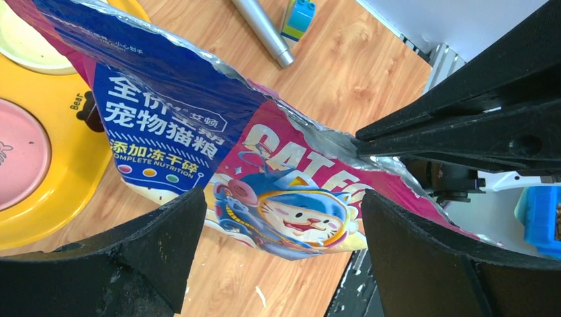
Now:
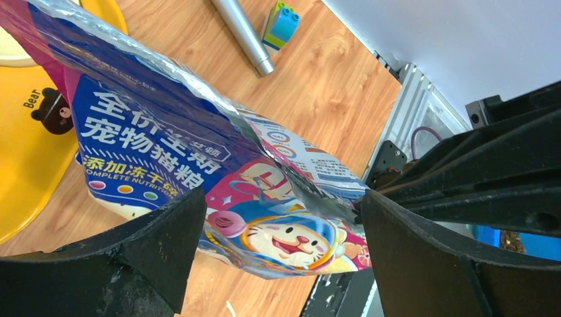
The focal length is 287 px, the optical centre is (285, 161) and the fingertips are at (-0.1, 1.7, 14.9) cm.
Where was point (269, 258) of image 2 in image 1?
[284, 235]
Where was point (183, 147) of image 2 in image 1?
[191, 124]
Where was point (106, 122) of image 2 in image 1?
[123, 106]
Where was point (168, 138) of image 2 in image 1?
[177, 116]
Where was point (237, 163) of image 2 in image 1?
[236, 131]
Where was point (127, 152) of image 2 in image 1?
[145, 135]
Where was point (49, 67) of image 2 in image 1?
[72, 58]
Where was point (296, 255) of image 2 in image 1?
[309, 232]
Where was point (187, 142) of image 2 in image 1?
[188, 116]
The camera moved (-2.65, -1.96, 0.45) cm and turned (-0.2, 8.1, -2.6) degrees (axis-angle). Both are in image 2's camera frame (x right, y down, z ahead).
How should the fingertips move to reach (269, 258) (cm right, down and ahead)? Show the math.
In image 1: (284, 235)
Lens distortion: small
With the camera's turn undone = (284, 235) rotated by (0.2, -8.1, 2.6) degrees = (240, 234)
Disparity in x = 240 − 269 = -29 px
Pixels from centre = 240 − 285 = -45 px
Depth = (focal length × move right − pixels from centre × move ahead) ÷ disparity = (287 × (-2.65) − (-45) × 0.45) ÷ (-29) = (-760.55 − (-20.25)) ÷ (-29) = -740.3 ÷ (-29) = 25.5 cm
Right of the camera = (x − centre x) × depth ÷ focal length = (269 − 285) × 25.5 ÷ 287 = -1.4 cm
Down from the camera = (y − centre y) × depth ÷ focal length = (258 − 161) × 25.5 ÷ 287 = 8.6 cm
Offset = (right, down, depth) − fingertips = (-1.4, 8.6, 25.5) − (-0.1, 1.7, 14.9) = (-1.3, 6.9, 10.6) cm
Between the fingers? no
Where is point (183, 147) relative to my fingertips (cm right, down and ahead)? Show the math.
In image 1: (191, 124)
Lens distortion: small
With the camera's turn undone = (191, 124) rotated by (0.2, -8.1, 2.6) degrees = (145, 115)
Disparity in x = 145 − 183 = -38 px
Pixels from centre = 145 − 285 = -140 px
Depth = (focal length × move right − pixels from centre × move ahead) ÷ disparity = (287 × (-2.65) − (-140) × 0.45) ÷ (-38) = (-760.55 − (-63)) ÷ (-38) = -697.55 ÷ (-38) = 18.4 cm
Right of the camera = (x − centre x) × depth ÷ focal length = (183 − 285) × 18.4 ÷ 287 = -6.5 cm
Down from the camera = (y − centre y) × depth ÷ focal length = (147 − 161) × 18.4 ÷ 287 = -0.9 cm
Offset = (right, down, depth) − fingertips = (-6.5, -0.9, 18.4) − (-0.1, 1.7, 14.9) = (-6.4, -2.6, 3.5) cm
Between the fingers? no
